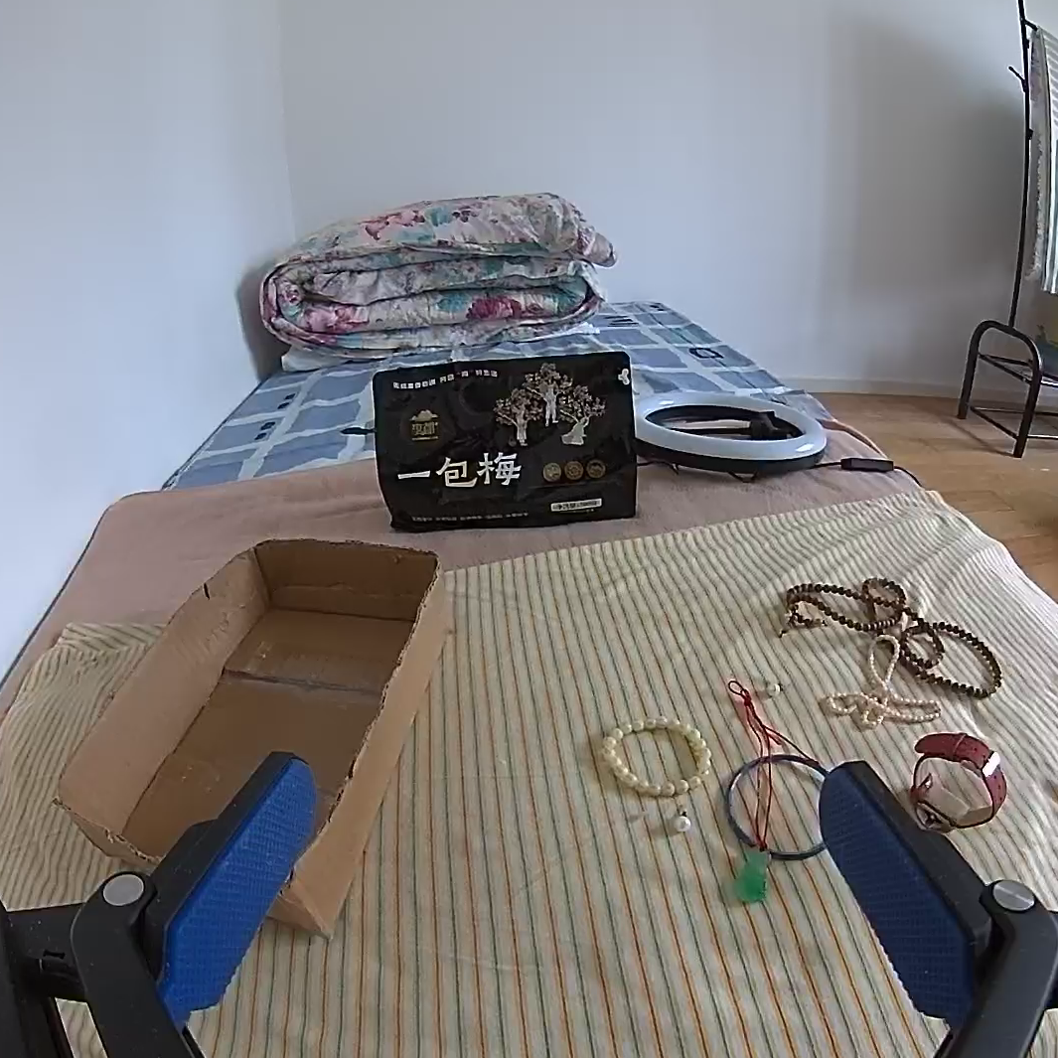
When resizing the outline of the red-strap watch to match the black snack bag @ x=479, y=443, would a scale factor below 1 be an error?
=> yes
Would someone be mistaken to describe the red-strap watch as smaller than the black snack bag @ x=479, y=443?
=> no
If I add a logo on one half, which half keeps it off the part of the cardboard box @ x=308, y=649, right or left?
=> right
